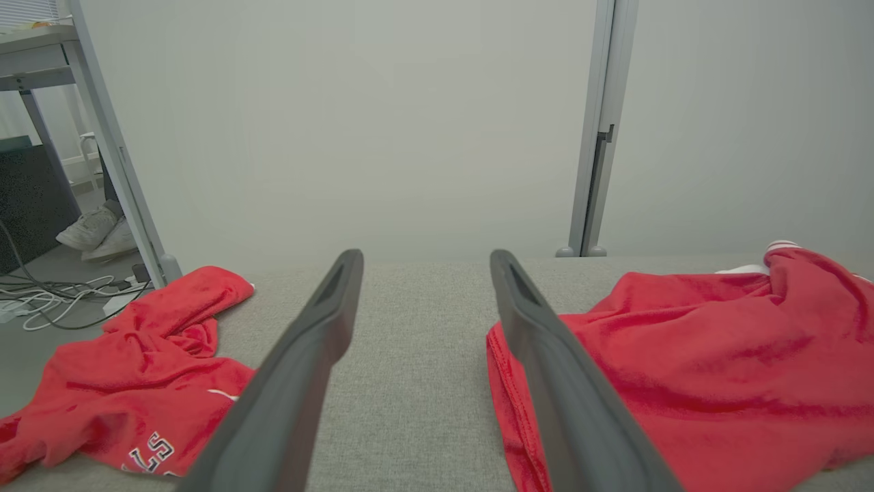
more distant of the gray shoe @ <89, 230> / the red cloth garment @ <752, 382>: gray shoe
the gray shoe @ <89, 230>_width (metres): 0.119
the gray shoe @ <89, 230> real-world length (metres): 0.188
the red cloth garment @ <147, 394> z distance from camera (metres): 0.223
